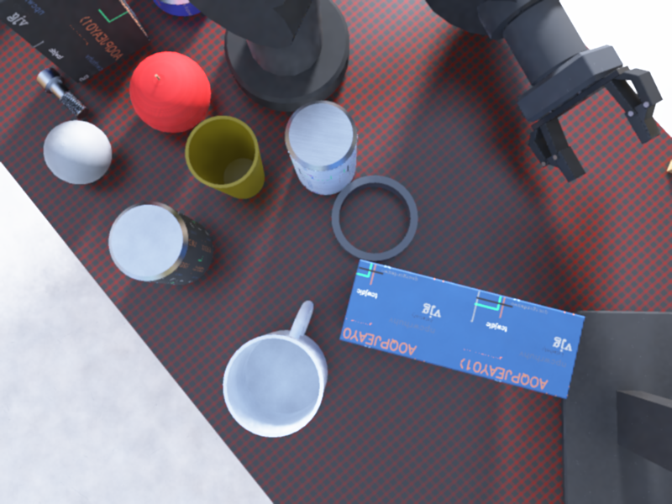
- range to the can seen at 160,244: 54.2 centimeters.
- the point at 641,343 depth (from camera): 62.2 centimeters.
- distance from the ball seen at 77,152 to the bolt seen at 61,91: 9.9 centimeters.
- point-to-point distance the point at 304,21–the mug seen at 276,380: 36.1 centimeters.
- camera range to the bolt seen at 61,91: 65.1 centimeters.
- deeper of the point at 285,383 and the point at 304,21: The point at 285,383.
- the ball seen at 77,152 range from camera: 60.0 centimeters.
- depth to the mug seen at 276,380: 63.3 centimeters.
